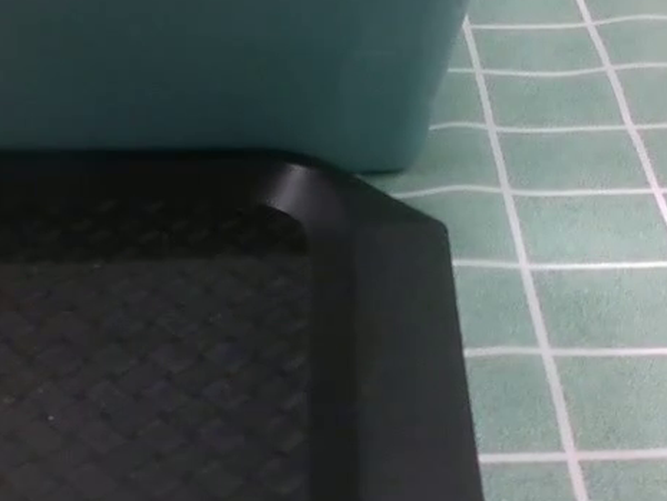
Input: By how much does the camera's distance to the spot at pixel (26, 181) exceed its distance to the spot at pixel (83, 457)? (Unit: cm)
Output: 9.0cm
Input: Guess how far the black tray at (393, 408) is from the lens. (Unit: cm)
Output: 28.3cm
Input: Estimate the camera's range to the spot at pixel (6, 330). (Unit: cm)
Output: 35.4cm
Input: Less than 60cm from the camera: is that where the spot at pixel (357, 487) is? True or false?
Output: True
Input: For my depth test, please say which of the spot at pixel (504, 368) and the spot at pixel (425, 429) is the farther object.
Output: The spot at pixel (504, 368)
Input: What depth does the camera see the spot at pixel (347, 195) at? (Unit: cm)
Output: 36.8cm
